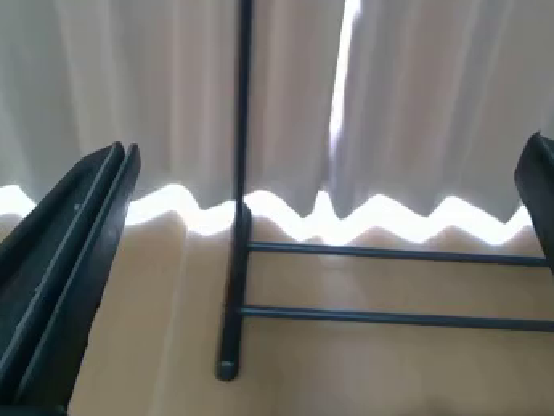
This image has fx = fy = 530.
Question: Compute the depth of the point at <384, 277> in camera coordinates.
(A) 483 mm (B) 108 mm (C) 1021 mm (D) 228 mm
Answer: (C)

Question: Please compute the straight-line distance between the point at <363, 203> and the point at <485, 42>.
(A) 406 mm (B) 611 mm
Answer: (A)

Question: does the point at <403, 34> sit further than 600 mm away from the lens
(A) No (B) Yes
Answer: (B)

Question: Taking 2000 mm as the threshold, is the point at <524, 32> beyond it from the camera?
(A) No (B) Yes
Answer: (A)

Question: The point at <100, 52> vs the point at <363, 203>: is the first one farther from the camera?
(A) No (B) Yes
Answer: (A)

